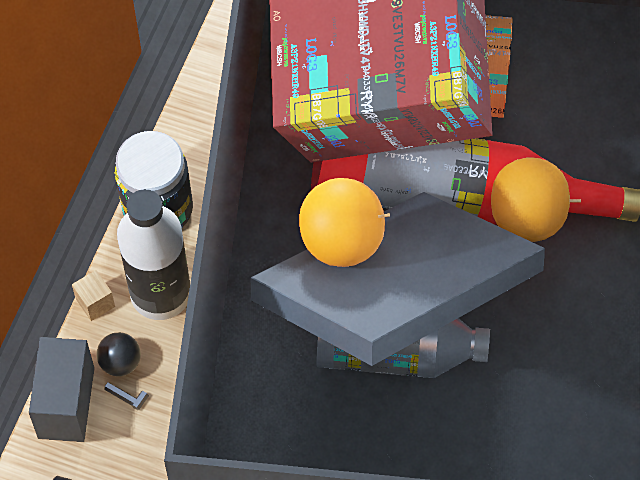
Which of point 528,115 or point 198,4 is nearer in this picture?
point 528,115

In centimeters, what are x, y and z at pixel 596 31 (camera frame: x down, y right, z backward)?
(-20.3, 26.9, -213.1)

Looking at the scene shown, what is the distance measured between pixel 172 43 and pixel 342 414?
1.286m

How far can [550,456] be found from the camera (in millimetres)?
1938

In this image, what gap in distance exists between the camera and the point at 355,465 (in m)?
1.937

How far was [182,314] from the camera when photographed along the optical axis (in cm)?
200.7

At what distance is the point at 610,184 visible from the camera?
205.7 cm

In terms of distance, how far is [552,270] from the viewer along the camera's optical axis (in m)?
2.018

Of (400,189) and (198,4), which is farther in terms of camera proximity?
(198,4)

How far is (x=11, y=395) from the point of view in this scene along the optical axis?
9.539 ft

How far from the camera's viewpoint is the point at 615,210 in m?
2.013

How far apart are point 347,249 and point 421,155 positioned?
0.614 feet

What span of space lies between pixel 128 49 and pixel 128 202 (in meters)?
1.239

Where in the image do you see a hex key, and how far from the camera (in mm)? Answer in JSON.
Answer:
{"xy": [127, 396], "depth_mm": 1964}

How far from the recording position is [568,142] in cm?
207.7

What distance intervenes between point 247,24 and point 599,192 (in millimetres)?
357

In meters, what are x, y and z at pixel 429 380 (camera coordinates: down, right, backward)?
(0.127, 0.099, -1.972)

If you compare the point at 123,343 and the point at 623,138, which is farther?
the point at 623,138

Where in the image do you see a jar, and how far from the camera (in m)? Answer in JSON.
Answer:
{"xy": [155, 172], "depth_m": 1.962}
